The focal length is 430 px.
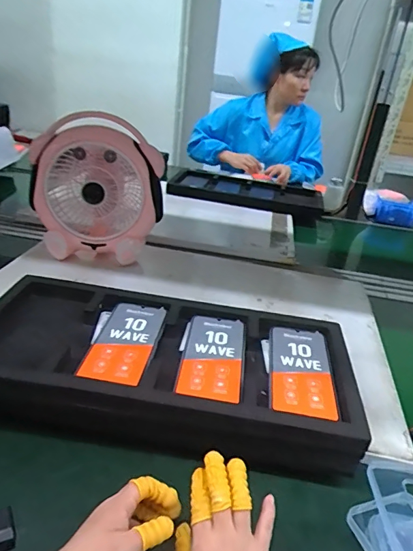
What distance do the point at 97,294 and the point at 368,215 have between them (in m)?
1.041

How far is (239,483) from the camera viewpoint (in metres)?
0.395

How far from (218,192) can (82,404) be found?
3.236 ft

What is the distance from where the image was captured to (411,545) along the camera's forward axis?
393 millimetres

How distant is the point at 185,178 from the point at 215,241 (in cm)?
41.1

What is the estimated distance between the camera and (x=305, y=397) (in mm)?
506

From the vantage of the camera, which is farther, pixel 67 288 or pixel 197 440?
pixel 67 288

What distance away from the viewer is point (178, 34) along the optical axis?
7.318 feet

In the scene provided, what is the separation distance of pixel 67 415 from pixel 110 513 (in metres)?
0.158

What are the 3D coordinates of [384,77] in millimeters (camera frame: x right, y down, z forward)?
(490, -545, 1178)

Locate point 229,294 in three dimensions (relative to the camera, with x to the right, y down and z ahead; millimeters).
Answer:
(43, 35, 808)

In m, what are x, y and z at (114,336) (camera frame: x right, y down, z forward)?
(-0.122, 0.081, 0.570)

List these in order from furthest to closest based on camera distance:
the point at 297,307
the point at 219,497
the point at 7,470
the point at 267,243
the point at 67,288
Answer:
the point at 267,243
the point at 297,307
the point at 67,288
the point at 7,470
the point at 219,497

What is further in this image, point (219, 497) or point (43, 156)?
point (43, 156)

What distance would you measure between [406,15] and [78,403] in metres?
1.232

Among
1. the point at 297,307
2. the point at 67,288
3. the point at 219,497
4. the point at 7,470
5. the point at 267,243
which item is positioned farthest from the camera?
the point at 267,243

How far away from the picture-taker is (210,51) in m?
2.486

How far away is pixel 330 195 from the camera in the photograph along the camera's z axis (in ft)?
4.687

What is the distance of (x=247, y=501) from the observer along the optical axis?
38.4cm

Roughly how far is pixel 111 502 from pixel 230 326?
298 mm

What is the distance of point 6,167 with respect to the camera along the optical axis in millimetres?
1391

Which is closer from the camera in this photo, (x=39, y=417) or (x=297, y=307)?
(x=39, y=417)

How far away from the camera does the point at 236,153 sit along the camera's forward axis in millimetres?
1731
